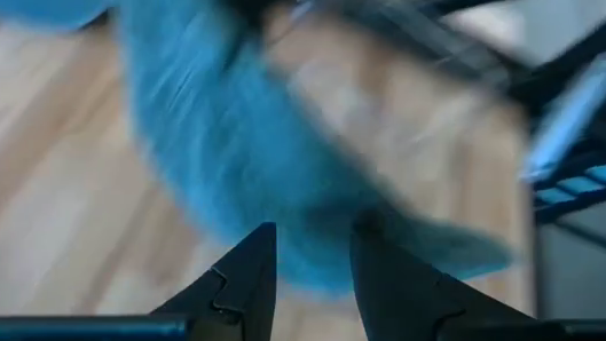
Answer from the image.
### What is the distance between the camera and pixel (544, 84)?
A) 45.7 centimeters
B) 29.2 centimeters
A) 45.7 centimeters

### Is pixel (31, 160) set back farther from the camera than pixel (514, 48)?
A) No
B) Yes
A) No

### How much deeper does pixel (363, 50) sit in the image than pixel (564, 331)?
A) 41.0 centimeters
B) 77.6 centimeters
A) 41.0 centimeters

### Looking at this photo, what's the depth of pixel (356, 113)?
A) 149.8 centimeters
B) 40.1 centimeters
C) 77.5 centimeters
D) 20.8 centimeters
B) 40.1 centimeters

